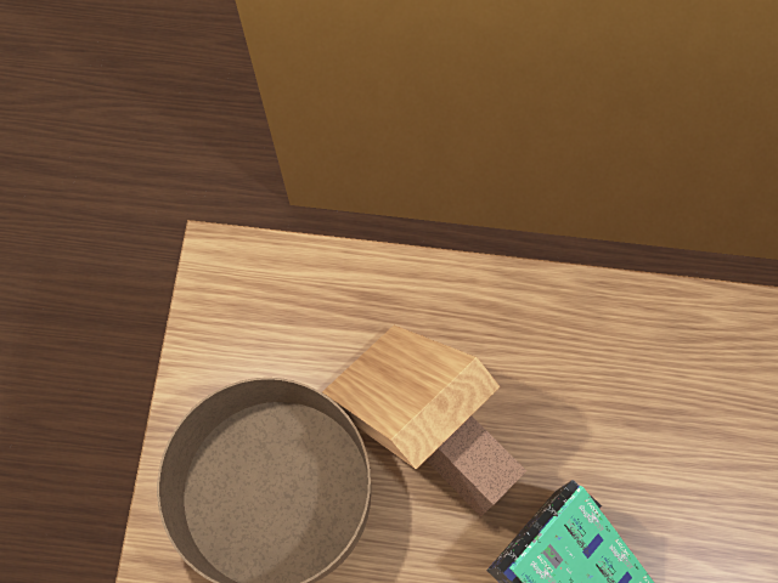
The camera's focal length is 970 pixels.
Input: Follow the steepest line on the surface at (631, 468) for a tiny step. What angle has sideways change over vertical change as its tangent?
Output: 90°.
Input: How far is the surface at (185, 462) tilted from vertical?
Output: 2°.
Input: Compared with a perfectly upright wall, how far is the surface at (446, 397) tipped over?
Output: 59°.
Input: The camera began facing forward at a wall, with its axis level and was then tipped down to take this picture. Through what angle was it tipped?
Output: 73°.
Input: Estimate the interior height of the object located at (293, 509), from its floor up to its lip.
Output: 9.9 cm.
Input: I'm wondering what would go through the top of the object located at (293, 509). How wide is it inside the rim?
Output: 18.6 cm.
